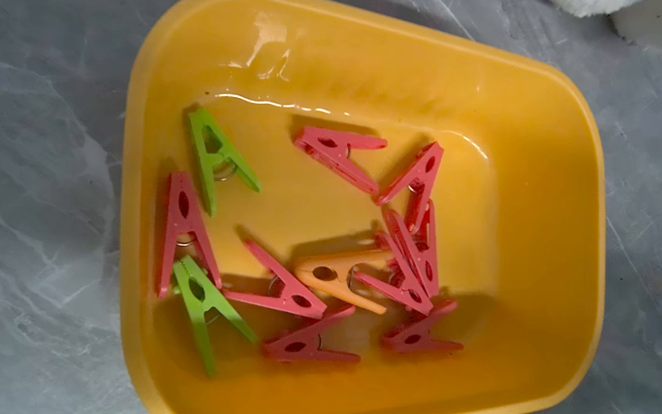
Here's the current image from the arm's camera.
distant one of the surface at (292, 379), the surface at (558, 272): The surface at (558, 272)
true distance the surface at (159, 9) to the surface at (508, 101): 19.6 centimeters
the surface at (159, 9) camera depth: 19.4 centimeters
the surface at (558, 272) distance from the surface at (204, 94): 22.2 centimeters
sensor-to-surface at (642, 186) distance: 37.2 centimeters
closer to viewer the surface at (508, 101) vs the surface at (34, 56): The surface at (34, 56)
